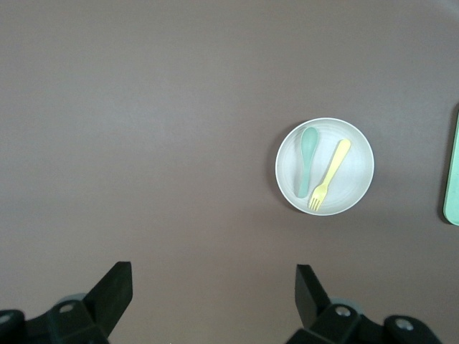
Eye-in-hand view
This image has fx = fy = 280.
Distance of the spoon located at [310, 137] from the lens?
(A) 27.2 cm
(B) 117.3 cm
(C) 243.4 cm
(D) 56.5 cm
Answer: (D)
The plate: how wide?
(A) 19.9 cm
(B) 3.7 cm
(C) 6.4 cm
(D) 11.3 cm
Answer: (A)
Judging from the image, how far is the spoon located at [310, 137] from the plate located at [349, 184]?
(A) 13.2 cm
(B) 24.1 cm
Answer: (A)
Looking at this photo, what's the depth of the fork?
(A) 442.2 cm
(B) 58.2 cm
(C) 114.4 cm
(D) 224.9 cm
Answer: (B)
